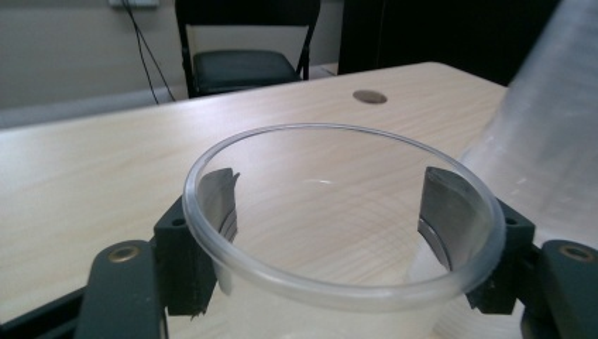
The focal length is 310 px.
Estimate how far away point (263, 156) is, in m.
0.125
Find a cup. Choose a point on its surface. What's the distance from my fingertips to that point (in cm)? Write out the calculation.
Where the fingertips would meet: at (325, 190), depth ≈ 11.4 cm
Cup: at (303, 204), depth ≈ 16.1 cm
Forward = object depth − fingertip depth = 16.1 − 11.4 = 4.7 cm
Right of the fingertips ≈ -0.7 cm
Down from the fingertips ≈ 1.1 cm
Straight-line distance = √(forward² + right² + down²) = √(4.7² + (-0.7)² + 1.1²) = 4.9 cm
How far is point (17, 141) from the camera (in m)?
0.294
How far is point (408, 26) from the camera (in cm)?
125.0
